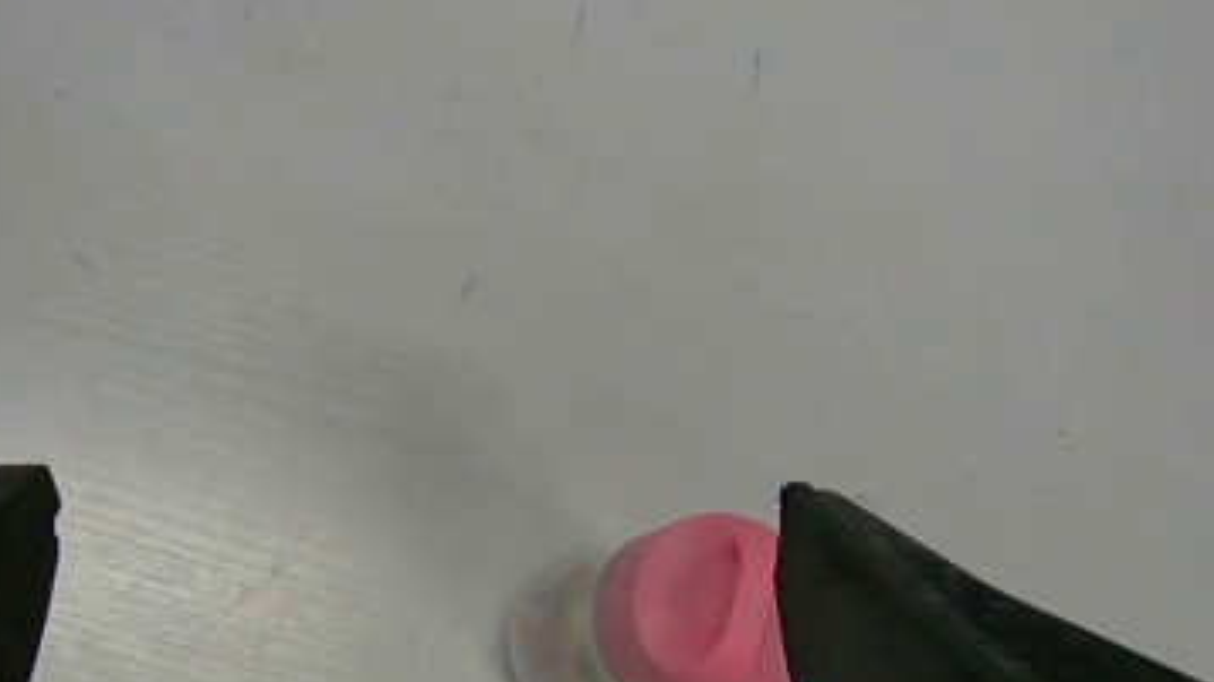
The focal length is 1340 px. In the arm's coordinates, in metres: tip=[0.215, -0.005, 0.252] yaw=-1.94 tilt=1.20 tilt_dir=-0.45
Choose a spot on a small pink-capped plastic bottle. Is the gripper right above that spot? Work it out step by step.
Small pink-capped plastic bottle: at (669, 626)
Going straight down, the gripper lands at: (281, 672)
Error right in the picture ≈ 0.072 m
Error up in the picture ≈ 0.001 m
Picture right, in the arm's axes = (cos(yaw), sin(yaw)) = (cos(-1.94), sin(-1.94)) = (-0.361, -0.933)
Picture up, in the arm's axes = (-sin(yaw), cos(yaw)) = (0.933, -0.361)
Move = error right × picture right + error up × picture up = 0.072 × (-0.361, -0.933) + 0.001 × (0.933, -0.361) = (-0.025, -0.068) m
New position = tip + move = (0.215, -0.005) + (-0.025, -0.068) = (0.190, -0.073) m
Distance to move = √((-0.025)² + (-0.068)²) = 0.072 m
Lined up (within 0.02 m)? 0.072 ≥ 0.02, so no
